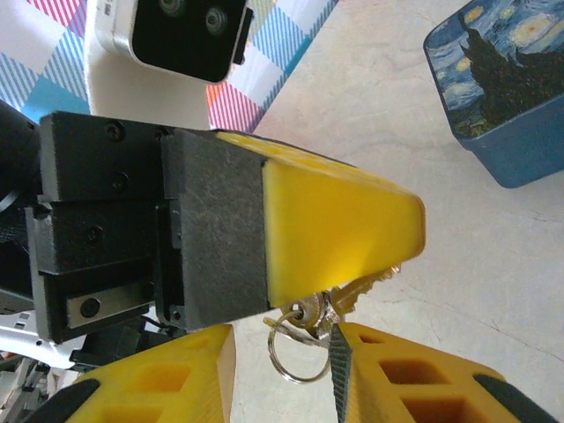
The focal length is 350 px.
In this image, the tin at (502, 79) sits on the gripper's right.
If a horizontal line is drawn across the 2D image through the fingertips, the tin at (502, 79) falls above it.
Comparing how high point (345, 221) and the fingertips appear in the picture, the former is higher.
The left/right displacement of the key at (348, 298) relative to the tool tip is 0.7 in to the right.
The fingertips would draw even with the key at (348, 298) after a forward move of 0.4 in.
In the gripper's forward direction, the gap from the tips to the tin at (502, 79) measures 6.4 in.
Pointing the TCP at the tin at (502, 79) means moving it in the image up.
